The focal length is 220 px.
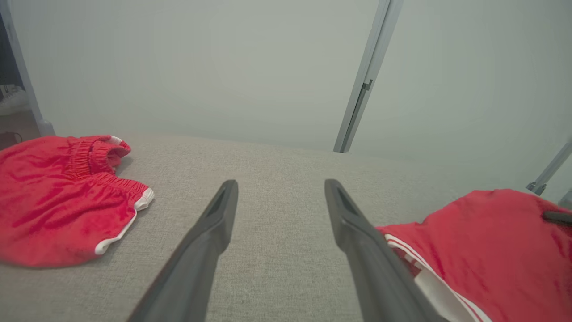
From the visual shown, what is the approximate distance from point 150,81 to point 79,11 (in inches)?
8.66

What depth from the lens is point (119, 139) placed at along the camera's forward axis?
30.5 centimetres

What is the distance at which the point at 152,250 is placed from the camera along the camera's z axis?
19.9 cm

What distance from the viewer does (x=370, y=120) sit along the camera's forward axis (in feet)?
2.508

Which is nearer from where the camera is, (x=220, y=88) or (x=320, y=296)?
(x=320, y=296)

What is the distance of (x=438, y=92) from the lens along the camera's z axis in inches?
28.71

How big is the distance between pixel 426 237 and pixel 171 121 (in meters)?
0.714

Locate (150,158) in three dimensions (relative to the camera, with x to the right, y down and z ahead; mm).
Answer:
(-205, -18, 329)

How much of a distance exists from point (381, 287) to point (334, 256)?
0.180 metres

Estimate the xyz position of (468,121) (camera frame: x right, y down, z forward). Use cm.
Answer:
(68.2, -18.2, 79.6)

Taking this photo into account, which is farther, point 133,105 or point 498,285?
point 133,105

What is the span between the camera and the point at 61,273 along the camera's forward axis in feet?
0.549

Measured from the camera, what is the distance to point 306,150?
45.1cm

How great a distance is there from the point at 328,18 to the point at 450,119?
1.870 feet

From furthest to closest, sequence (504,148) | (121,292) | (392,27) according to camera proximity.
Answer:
(504,148), (392,27), (121,292)

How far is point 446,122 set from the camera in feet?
2.592

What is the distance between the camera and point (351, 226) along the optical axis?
7.6 centimetres

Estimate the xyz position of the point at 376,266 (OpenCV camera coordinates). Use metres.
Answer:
(0.026, 0.028, 0.062)

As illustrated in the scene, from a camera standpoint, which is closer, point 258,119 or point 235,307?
point 235,307

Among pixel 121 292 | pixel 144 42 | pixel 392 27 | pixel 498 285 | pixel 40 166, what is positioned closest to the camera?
pixel 121 292

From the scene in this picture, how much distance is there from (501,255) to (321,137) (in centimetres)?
59.9

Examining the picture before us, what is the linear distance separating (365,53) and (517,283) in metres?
0.640

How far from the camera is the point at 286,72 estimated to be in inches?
25.43
